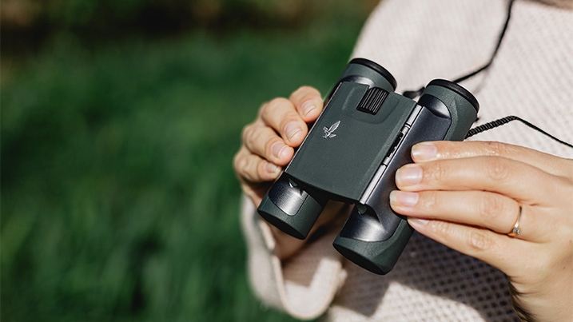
I need the length of the binoculars at (364, 161). Use centimeters.
close to 10.9 centimeters
Now find how far the gold ring at (517, 224) is from the binoculars at (364, 161). Use centimeters.
Around 8.3 centimeters, point to point.
How far back from the lens is the gold ring at (517, 224) (centimeters)?
I'd estimate 39.1 centimeters.
